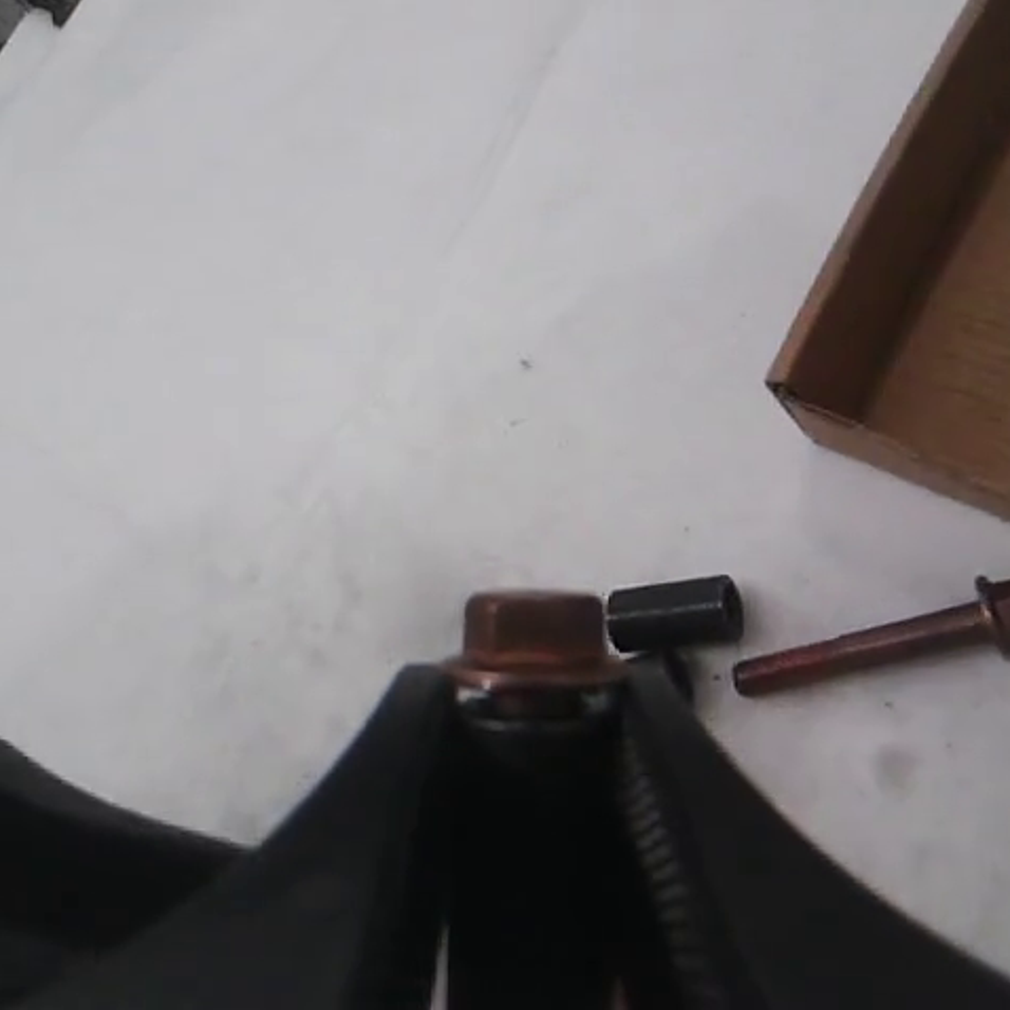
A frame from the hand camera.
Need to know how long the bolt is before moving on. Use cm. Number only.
1.5
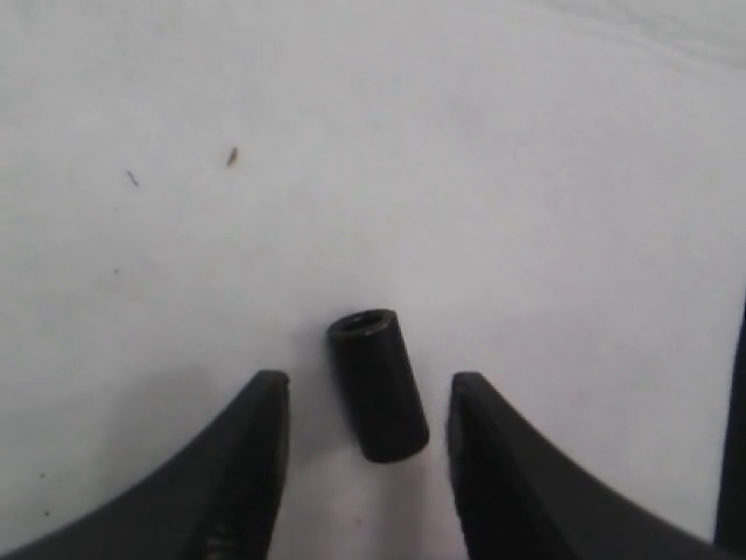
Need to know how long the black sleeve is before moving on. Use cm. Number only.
3.9
